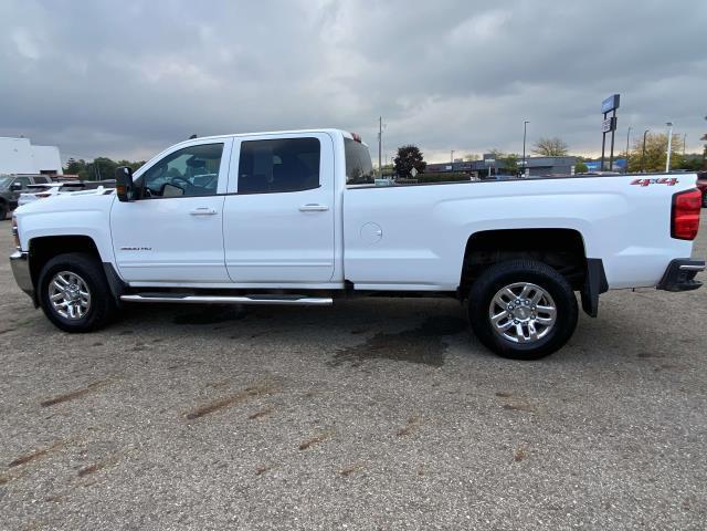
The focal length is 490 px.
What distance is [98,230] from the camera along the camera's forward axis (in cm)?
505

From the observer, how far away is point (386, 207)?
168 inches

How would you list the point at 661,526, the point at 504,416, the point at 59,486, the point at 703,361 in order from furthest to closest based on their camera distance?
1. the point at 703,361
2. the point at 504,416
3. the point at 59,486
4. the point at 661,526

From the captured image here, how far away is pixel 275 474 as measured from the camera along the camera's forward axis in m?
2.71

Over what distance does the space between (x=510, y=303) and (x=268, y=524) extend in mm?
2717

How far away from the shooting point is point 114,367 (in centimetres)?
430

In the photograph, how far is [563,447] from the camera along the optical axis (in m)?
2.90

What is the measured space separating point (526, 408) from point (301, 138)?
307 cm

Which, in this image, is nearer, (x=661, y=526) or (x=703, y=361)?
(x=661, y=526)

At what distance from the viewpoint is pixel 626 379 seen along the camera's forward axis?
382 cm

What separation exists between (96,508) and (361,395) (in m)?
1.80

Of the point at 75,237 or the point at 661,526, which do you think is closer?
the point at 661,526

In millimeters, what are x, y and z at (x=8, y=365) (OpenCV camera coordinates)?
(-3109, 900, 4418)

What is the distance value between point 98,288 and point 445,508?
4.25m

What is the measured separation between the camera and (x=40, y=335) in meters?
5.29

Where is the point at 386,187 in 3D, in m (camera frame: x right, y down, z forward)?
(0.29, -0.68, 4.31)

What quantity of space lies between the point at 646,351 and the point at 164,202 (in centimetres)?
476

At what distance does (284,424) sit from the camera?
3238mm

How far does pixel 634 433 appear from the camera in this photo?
3043mm

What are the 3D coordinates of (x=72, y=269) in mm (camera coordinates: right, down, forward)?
(-2968, 41, 5180)

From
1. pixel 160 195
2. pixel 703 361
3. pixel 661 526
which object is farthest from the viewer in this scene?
pixel 160 195

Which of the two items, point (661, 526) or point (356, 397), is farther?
point (356, 397)

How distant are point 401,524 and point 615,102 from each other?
67.7 ft
